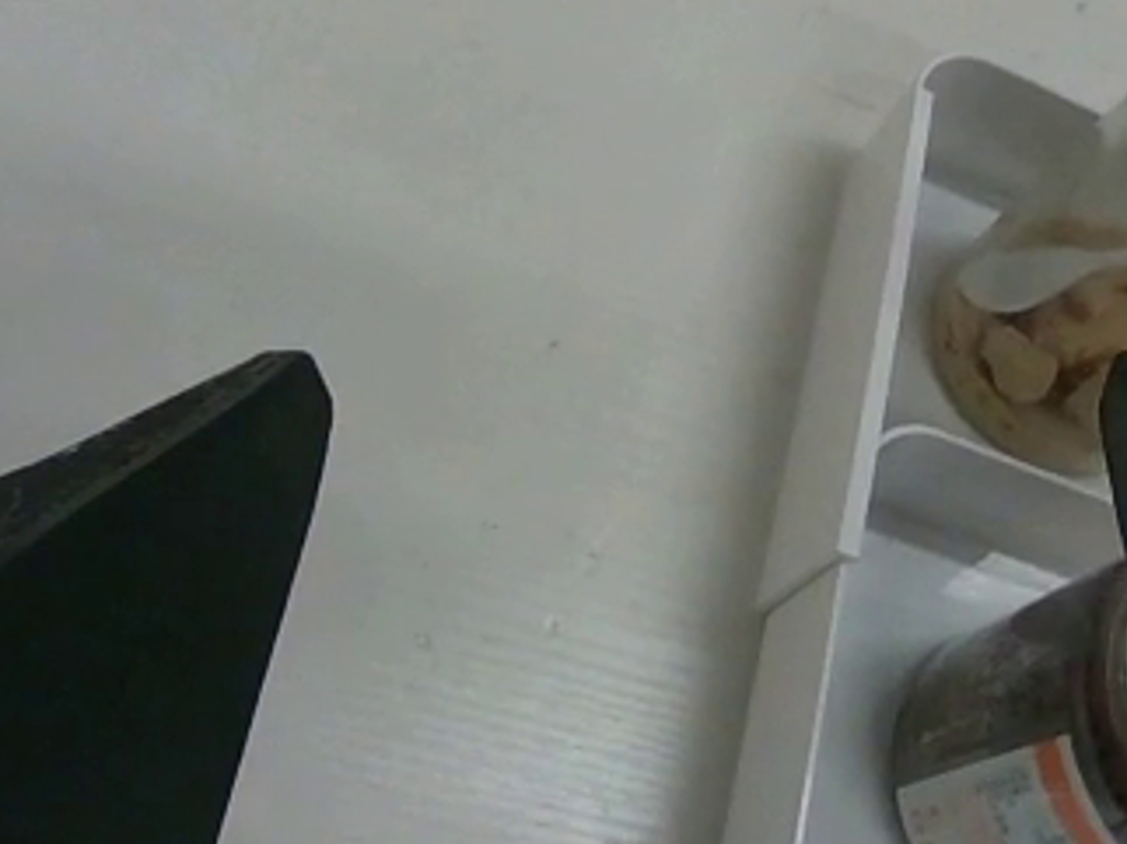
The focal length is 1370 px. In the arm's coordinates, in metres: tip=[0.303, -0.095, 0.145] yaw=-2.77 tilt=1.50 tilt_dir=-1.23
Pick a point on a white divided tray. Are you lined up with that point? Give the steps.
White divided tray: pixel (911, 537)
Going straight down, the gripper lands at: (441, 704)
Offset right in the picture ≈ 0.097 m
Offset up in the picture ≈ 0.044 m
Picture right, in the arm's axes = (cos(yaw), sin(yaw)) = (cos(-2.77), sin(-2.77)) = (-0.932, -0.363)
Picture up, in the arm's axes = (-sin(yaw), cos(yaw)) = (0.363, -0.932)
Move = offset right × picture right + offset up × picture up = 0.097 × (-0.932, -0.363) + 0.044 × (0.363, -0.932) = (-0.074, -0.076) m
Goal = tip + move = (0.303, -0.095) + (-0.074, -0.076) = (0.229, -0.171) m
Distance to move = √((-0.074)² + (-0.076)²) = 0.106 m
Lined up (within 0.02 m)? 0.106 ≥ 0.02, so no
